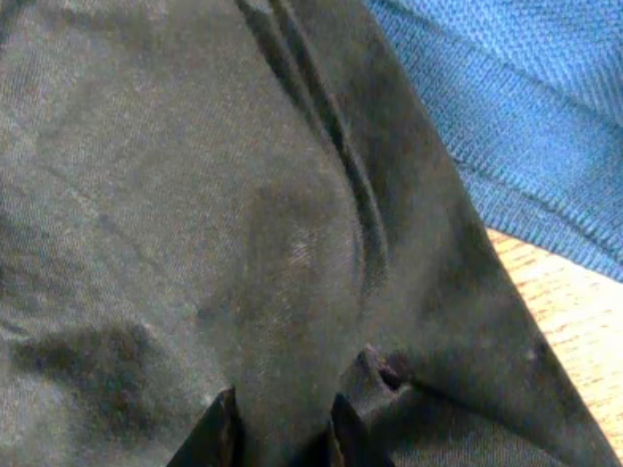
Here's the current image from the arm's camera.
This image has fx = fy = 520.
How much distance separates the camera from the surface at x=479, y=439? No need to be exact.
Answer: approximately 114 mm
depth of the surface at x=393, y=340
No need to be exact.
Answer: approximately 110 mm
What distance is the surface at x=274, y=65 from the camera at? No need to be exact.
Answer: approximately 102 mm
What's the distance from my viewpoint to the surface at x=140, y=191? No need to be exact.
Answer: approximately 110 mm
